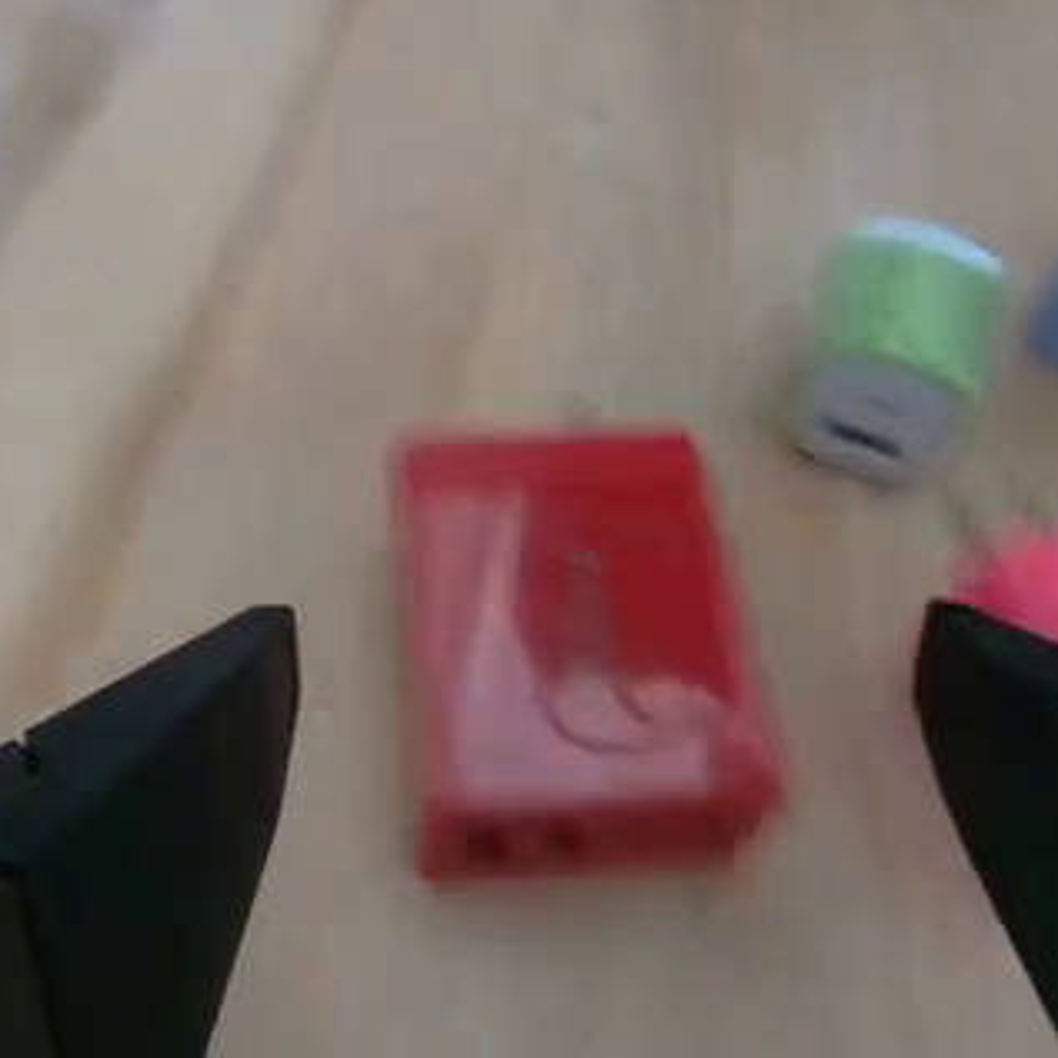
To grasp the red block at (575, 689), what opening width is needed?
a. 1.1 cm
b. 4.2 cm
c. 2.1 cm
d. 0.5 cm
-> b.
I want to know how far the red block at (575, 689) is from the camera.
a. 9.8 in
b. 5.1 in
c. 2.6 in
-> b.
